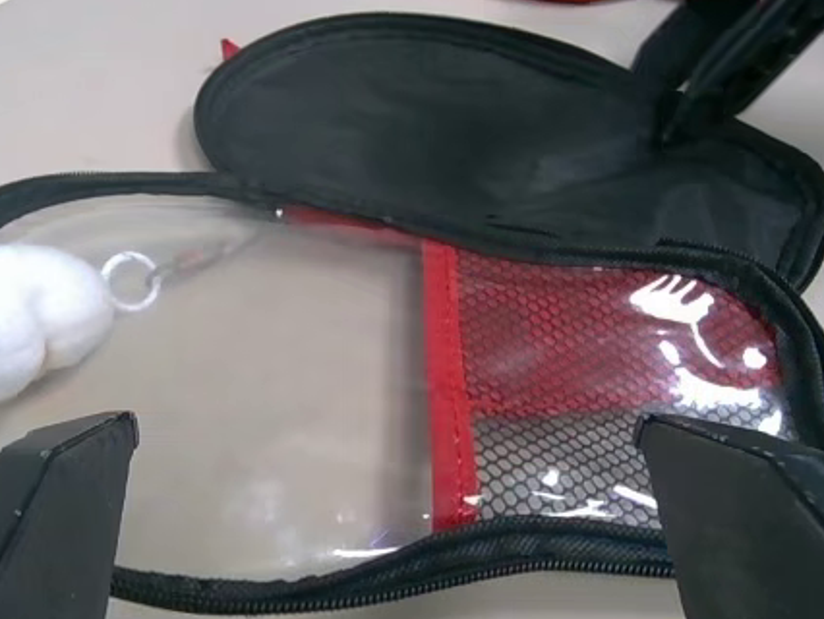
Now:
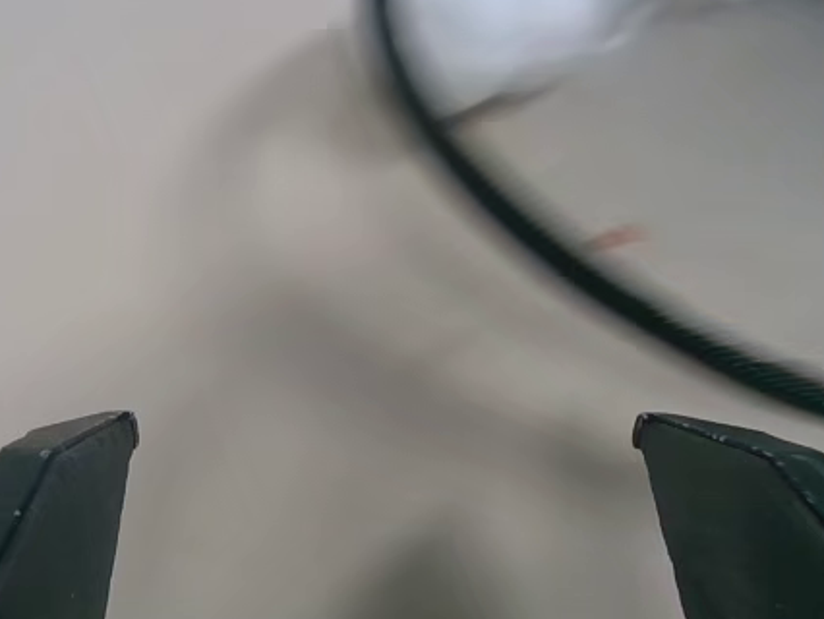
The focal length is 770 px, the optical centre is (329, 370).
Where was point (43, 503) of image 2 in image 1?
on the gripper
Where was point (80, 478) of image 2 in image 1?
on the gripper
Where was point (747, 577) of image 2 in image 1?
on the gripper
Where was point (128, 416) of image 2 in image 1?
on the gripper
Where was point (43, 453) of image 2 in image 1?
on the gripper
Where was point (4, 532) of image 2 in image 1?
on the gripper
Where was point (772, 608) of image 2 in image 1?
on the gripper
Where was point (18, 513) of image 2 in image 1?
on the gripper
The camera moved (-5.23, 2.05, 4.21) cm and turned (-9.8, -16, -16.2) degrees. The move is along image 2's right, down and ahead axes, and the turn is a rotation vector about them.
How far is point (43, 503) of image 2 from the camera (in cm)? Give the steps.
Match in image 1: it moves with the camera, so can't triangulate
Depth by eye: about 7.1 cm
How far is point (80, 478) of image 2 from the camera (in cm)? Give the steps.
Match in image 1: it moves with the camera, so can't triangulate
Depth by eye: about 8.0 cm
